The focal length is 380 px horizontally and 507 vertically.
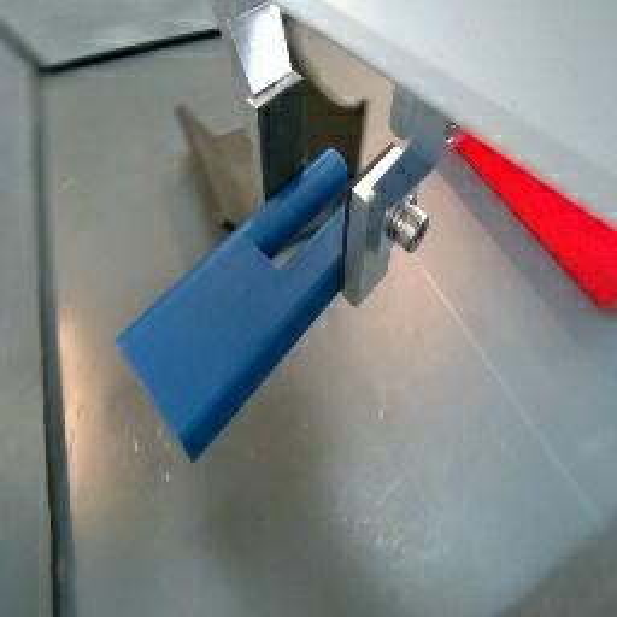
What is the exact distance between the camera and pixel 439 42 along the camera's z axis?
65mm

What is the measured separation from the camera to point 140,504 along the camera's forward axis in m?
0.192

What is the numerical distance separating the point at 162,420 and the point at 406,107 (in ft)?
0.579

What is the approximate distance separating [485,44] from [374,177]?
0.057m

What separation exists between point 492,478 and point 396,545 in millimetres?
62

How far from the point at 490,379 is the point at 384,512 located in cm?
9.5

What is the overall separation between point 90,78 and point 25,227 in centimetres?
19.9

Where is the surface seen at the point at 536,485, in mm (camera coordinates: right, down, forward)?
(126, 71, 199)

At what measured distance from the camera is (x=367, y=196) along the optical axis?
0.375ft

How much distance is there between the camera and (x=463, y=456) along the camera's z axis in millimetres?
206

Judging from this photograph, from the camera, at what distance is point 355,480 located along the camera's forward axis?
199 millimetres

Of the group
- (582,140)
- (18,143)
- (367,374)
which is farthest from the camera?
(18,143)

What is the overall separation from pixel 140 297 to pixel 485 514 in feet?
0.760

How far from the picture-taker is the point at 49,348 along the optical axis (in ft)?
0.779

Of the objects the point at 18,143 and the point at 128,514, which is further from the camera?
the point at 18,143

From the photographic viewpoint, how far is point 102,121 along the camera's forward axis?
362 mm

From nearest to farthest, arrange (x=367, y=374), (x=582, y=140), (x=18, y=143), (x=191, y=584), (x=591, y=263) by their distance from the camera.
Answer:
1. (x=582, y=140)
2. (x=191, y=584)
3. (x=367, y=374)
4. (x=591, y=263)
5. (x=18, y=143)

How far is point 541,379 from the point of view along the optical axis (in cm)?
23.0

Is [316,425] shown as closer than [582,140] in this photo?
No

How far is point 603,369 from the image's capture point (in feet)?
0.767

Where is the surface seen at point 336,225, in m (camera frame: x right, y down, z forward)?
(0.014, -0.024, 0.148)

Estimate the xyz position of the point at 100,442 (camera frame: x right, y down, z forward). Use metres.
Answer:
(-0.112, 0.056, 0.208)
